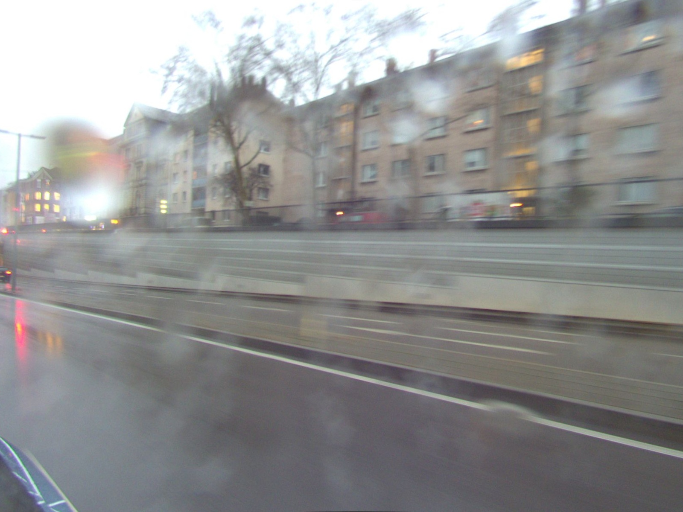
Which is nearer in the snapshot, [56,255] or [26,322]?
[26,322]

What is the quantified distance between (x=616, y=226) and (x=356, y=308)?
9.71 metres

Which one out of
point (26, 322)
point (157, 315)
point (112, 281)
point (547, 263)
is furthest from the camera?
point (112, 281)

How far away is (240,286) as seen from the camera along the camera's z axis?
24.1 m

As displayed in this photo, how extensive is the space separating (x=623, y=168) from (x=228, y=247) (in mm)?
22660

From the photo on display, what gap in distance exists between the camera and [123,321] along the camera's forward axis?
10704 millimetres

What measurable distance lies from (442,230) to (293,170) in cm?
3039

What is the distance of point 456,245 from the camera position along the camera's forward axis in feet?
48.2

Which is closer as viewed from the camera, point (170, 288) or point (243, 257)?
point (243, 257)

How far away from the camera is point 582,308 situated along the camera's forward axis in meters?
11.9

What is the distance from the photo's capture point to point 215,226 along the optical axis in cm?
2593

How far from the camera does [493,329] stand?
13.6 meters

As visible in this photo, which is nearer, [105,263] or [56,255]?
[105,263]

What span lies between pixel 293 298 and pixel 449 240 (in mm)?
8143

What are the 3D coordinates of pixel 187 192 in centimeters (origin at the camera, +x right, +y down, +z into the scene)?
(-2134, -855, 6015)

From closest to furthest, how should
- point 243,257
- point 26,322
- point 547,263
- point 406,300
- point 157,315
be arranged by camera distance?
point 157,315 → point 26,322 → point 547,263 → point 406,300 → point 243,257

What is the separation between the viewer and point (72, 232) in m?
46.5

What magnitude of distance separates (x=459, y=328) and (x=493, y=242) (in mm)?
3053

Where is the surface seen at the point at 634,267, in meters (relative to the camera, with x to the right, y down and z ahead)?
(7.83, 0.29, 11.03)

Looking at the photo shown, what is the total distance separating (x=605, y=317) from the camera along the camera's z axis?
11.5 meters

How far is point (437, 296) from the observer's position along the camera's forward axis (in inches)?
596

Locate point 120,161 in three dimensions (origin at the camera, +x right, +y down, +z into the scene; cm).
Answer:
(-3980, -1665, 7856)

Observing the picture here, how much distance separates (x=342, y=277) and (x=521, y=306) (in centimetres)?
773
